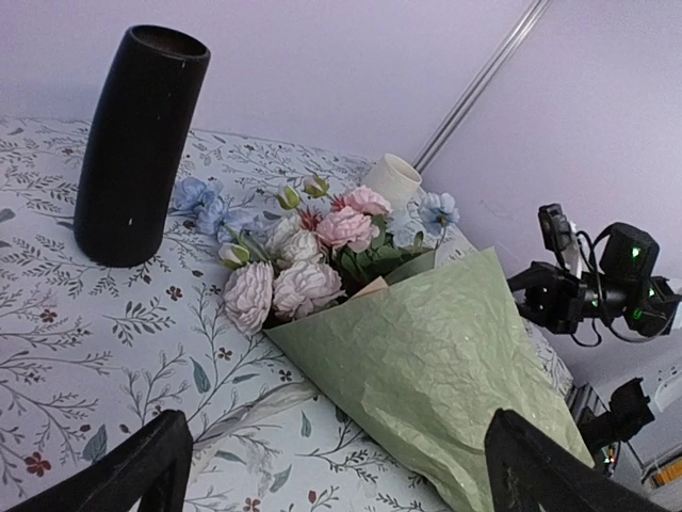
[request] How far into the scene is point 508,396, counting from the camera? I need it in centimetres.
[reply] Somewhere near 29.1 centimetres.
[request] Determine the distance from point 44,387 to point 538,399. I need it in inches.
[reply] 16.9 inches or so.
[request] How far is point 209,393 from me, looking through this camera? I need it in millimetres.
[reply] Approximately 281 millimetres.
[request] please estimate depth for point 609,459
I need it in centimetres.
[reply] 49.8 centimetres or so.
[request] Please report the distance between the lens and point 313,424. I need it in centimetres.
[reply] 31.2 centimetres, roughly.
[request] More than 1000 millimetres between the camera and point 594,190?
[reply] No.
